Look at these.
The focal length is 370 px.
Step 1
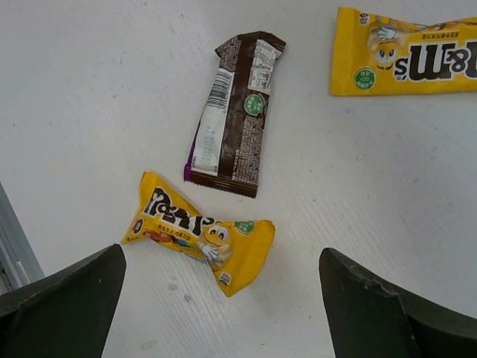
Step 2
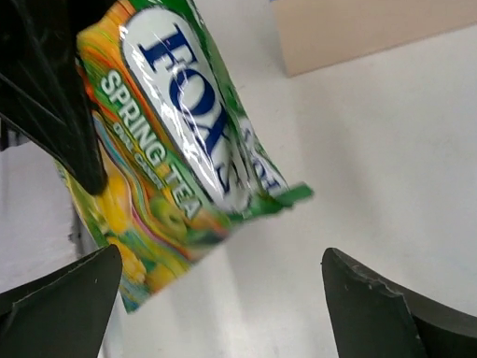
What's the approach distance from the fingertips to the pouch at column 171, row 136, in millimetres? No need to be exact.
45 mm
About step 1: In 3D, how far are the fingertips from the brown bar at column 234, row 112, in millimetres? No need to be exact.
170 mm
